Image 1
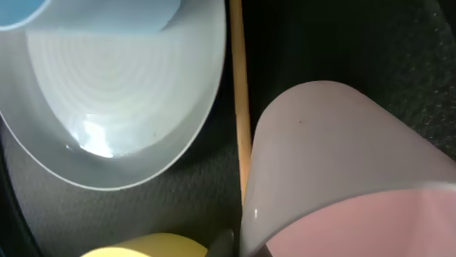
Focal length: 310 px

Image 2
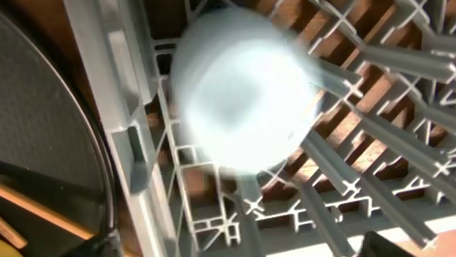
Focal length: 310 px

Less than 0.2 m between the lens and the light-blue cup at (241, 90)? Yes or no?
yes
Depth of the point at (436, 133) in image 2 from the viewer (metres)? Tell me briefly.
The camera is 0.254 m from the point at (436, 133) in image 2.
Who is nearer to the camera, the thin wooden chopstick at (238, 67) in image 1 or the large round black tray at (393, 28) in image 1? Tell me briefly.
The large round black tray, it seems.
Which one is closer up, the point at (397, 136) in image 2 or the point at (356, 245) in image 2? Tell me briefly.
The point at (397, 136) in image 2, by the look of it.
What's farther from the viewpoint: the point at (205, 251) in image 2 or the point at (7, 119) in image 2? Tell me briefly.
The point at (205, 251) in image 2 lies farther out.
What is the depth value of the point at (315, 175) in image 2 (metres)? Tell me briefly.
Estimated at 0.257 m.
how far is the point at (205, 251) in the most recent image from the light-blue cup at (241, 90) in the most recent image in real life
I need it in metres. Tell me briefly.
About 0.186 m apart.
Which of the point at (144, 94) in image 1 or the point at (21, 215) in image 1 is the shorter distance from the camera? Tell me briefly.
The point at (144, 94) in image 1, I think.
